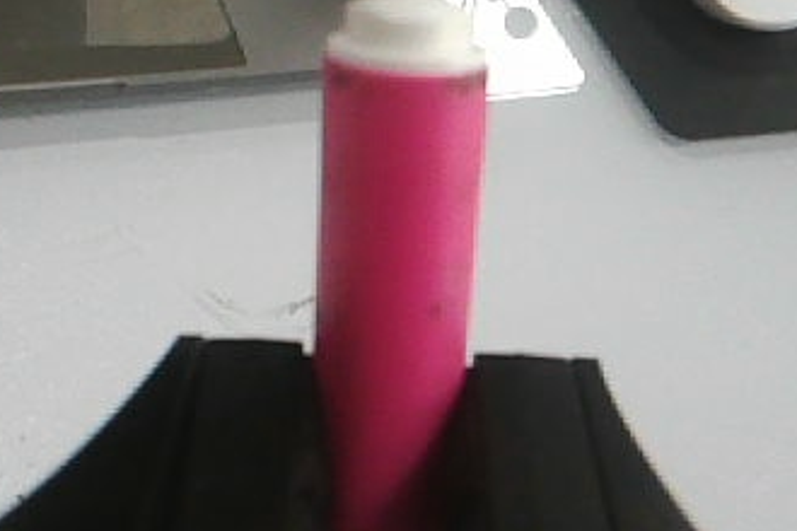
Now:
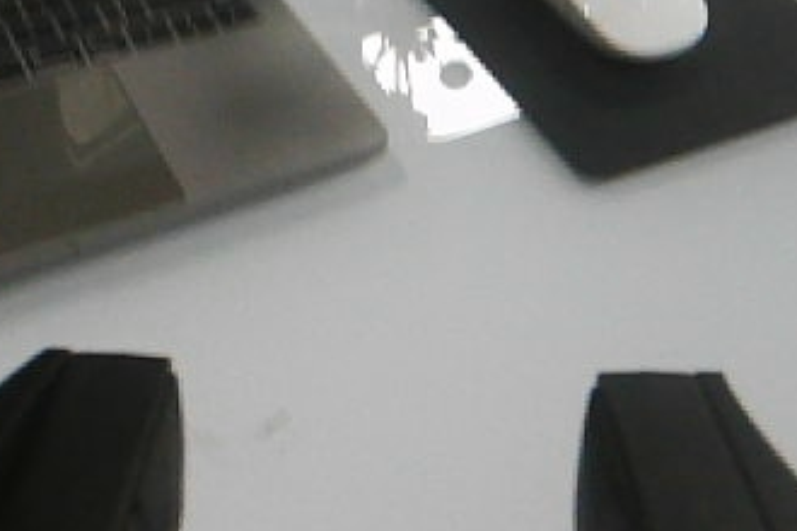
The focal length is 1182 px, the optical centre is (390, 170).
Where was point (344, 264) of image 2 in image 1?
hidden
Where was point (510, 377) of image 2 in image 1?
[561, 314]
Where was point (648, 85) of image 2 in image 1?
[748, 55]
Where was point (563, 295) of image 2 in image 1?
[630, 244]
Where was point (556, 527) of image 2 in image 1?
hidden
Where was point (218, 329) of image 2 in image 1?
[257, 202]
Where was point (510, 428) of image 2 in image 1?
hidden
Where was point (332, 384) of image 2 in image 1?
hidden
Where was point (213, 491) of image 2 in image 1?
hidden
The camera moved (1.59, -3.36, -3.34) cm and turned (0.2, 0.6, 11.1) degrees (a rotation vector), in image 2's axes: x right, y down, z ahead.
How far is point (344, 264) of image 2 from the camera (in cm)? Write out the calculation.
Same point in image 1: hidden, so can't triangulate
Depth by eye ~ 41.9 cm
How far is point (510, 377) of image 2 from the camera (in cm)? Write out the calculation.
Same point in image 1: (561, 314)
Lens distortion: small
With the camera's turn undone = (561, 314) rotated by (-0.2, -0.6, -11.1) degrees = (573, 284)
Shift in y = 284 - 377 = -93 px
Pixels from centre = 284 - 170 = 114 px
Depth = (focal length * move down - pixels from centre * move ahead) / shift = (1182 * (-3.36) - 114 * (-3.34)) / (-93) = (-3971.52 - (-380.76)) / (-93) = -3590.76 / (-93) = 38.6 cm
